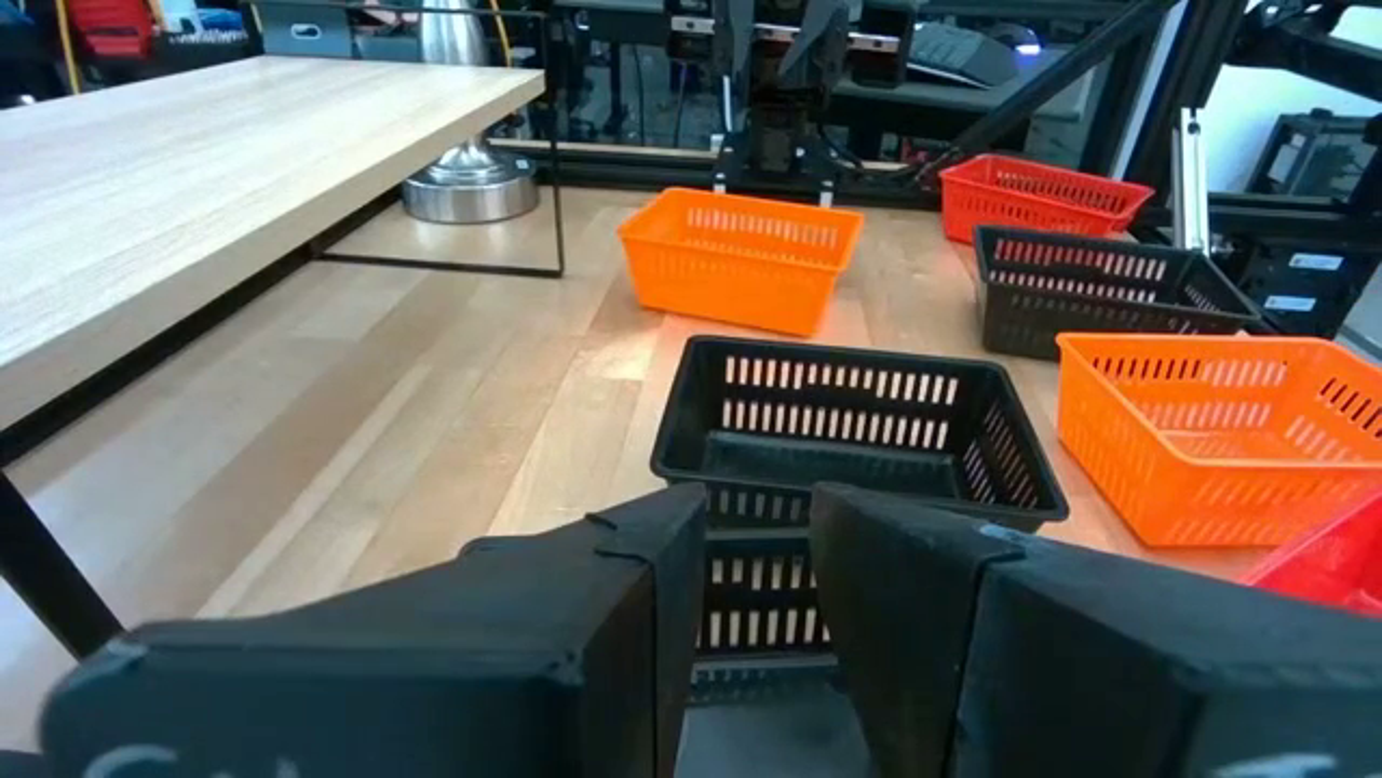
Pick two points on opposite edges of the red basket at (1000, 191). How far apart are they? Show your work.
Physical size ≈ 20.1 cm
Opposite edges: (941, 201), (1151, 191)
Size in pixels = sqrt((1151 - 941)^2 + (201 - 191)^2) = 210 px
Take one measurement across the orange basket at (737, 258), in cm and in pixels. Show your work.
Physical size ≈ 15.3 cm
Opposite edges: (624, 244), (836, 275)
Size in pixels = sqrt((836 - 624)^2 + (275 - 244)^2) = 214 px
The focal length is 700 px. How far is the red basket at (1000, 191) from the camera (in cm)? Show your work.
Depth = focal length * physical size / size in pixels = 700 * 20.1 / 210 = 67.0 cm
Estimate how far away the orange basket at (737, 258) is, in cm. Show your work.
Depth = focal length * physical size / size in pixels = 700 * 15.3 / 214 = 50.0 cm
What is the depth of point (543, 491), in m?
0.344
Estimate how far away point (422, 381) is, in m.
0.436
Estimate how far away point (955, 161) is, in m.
0.781
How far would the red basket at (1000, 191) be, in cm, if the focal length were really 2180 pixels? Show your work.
Depth = focal length * physical size / size in pixels = 2180 * 20.1 / 210 = 208.7 cm
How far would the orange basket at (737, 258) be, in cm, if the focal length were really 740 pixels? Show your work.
Depth = focal length * physical size / size in pixels = 740 * 15.3 / 214 = 52.9 cm
